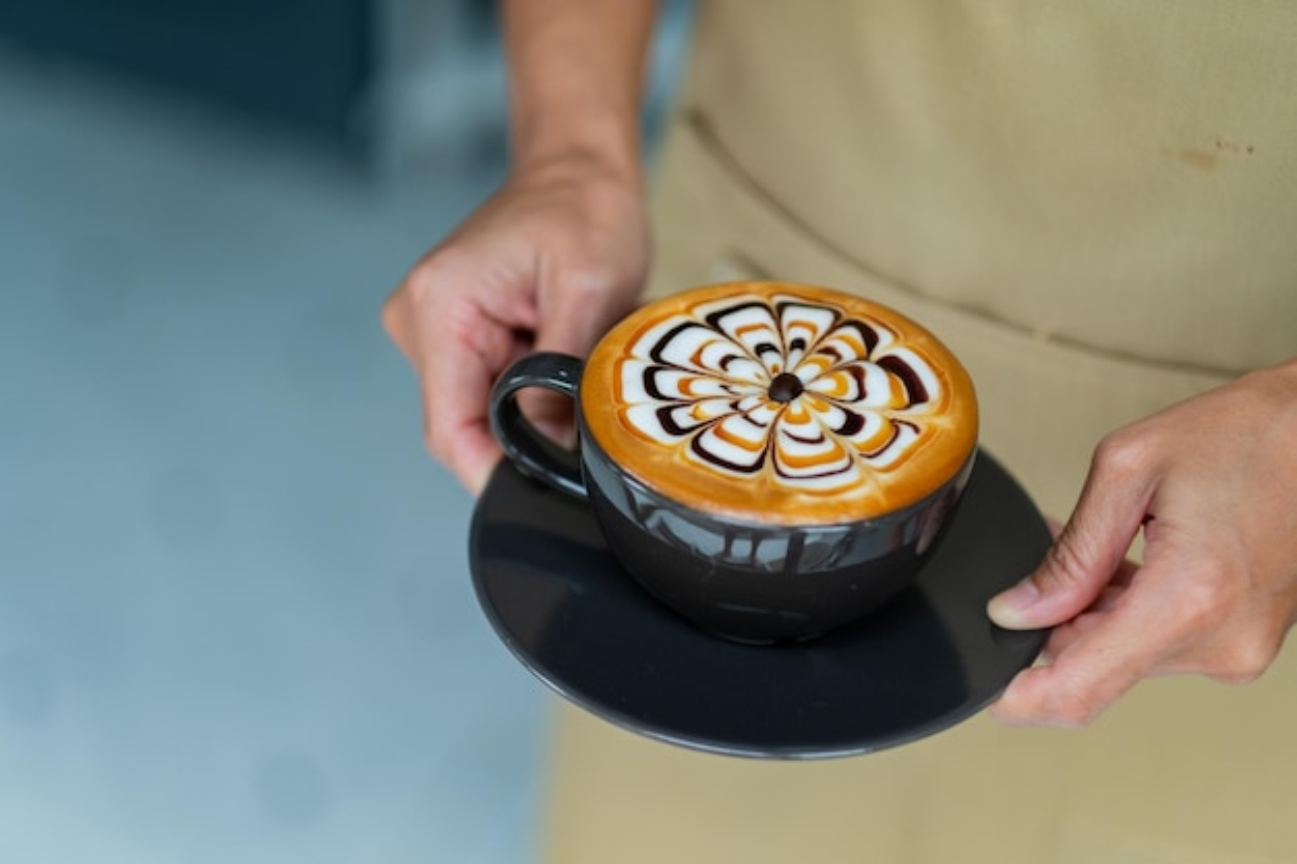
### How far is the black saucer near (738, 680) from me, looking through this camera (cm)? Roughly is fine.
Depth: 66 centimeters.

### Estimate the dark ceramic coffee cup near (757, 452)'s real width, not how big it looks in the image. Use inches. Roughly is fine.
4 inches or so.

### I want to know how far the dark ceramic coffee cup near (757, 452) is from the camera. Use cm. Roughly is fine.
I'd estimate 65 centimeters.

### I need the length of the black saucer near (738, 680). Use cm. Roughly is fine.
Approximately 15 centimeters.

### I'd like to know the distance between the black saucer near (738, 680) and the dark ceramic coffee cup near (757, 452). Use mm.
Just about 63 millimeters.

